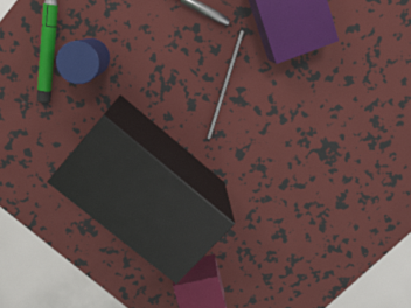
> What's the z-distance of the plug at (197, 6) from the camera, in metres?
~0.313 metres
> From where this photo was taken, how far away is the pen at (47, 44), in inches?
~12.3 inches
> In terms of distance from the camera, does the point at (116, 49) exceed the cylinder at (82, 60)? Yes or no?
Yes
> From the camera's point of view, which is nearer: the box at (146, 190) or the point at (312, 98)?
The box at (146, 190)
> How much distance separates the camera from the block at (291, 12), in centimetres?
~29.6 centimetres
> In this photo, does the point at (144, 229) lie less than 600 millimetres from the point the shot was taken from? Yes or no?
Yes
